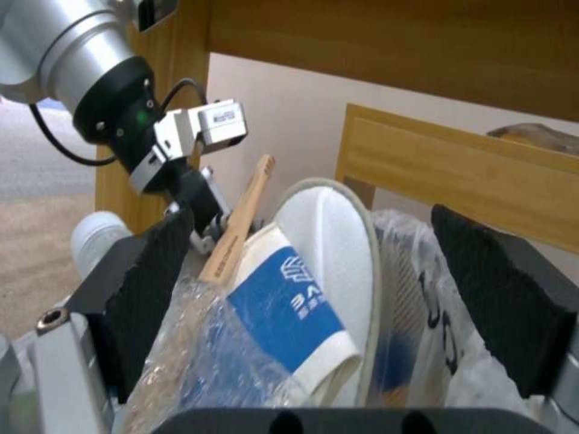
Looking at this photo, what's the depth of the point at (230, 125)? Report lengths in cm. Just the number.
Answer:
22.3
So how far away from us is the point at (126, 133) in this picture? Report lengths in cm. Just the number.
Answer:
22.4
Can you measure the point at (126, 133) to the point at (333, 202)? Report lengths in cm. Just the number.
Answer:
16.3
